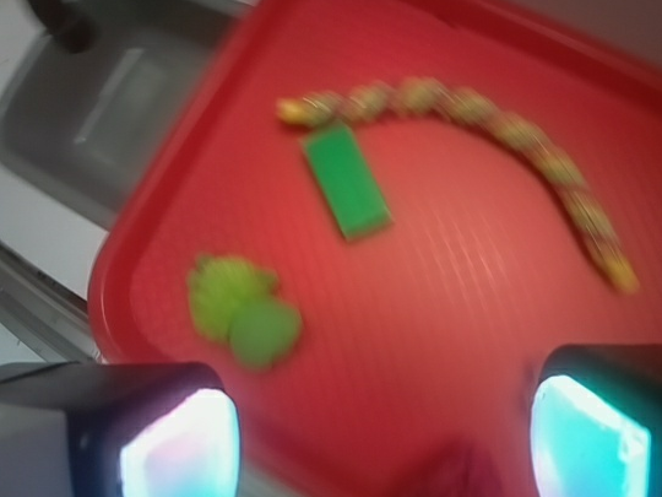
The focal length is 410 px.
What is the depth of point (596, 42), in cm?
24.0
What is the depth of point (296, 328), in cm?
20.7
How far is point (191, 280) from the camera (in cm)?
21.7
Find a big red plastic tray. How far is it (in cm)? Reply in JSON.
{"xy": [435, 315], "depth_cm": 22.6}
